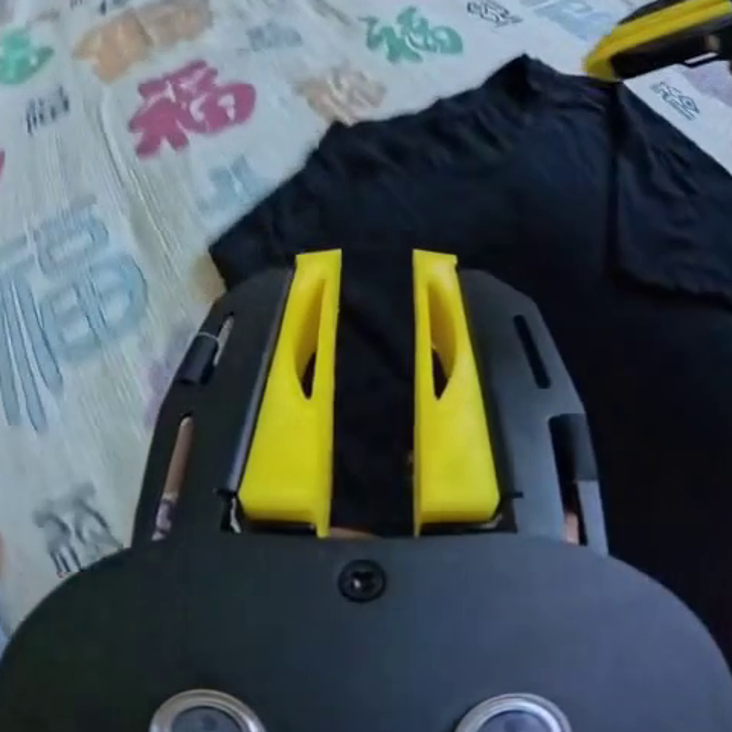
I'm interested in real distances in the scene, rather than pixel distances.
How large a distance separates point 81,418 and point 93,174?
20.1cm

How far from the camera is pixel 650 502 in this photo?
23.4 centimetres

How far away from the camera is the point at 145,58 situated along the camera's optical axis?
0.329 m

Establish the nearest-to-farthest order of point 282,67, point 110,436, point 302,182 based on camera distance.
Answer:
1. point 110,436
2. point 302,182
3. point 282,67

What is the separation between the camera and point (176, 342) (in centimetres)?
25.3

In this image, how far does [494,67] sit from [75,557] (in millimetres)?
508

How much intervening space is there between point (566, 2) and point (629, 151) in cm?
30.9

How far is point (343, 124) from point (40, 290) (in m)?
0.264

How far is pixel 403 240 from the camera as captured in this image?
271 mm

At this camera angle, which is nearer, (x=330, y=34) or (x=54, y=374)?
(x=54, y=374)

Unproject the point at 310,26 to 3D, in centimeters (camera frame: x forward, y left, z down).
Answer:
(34.0, 6.1, -34.1)

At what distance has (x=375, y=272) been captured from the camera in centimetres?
26.3

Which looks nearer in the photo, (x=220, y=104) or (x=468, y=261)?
(x=468, y=261)

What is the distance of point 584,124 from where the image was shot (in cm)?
30.3

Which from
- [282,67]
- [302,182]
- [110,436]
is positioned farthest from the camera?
[282,67]

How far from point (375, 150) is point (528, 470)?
27.5cm

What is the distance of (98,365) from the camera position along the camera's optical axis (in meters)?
0.248

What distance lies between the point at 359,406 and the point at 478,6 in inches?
18.11

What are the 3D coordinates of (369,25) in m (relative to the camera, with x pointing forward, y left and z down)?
(0.341, -0.003, -0.342)

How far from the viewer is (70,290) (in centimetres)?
26.0

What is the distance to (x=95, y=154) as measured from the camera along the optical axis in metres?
0.292

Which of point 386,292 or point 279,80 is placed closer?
point 386,292

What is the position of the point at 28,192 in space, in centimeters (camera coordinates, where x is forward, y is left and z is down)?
(28.1, 29.7, -12.7)
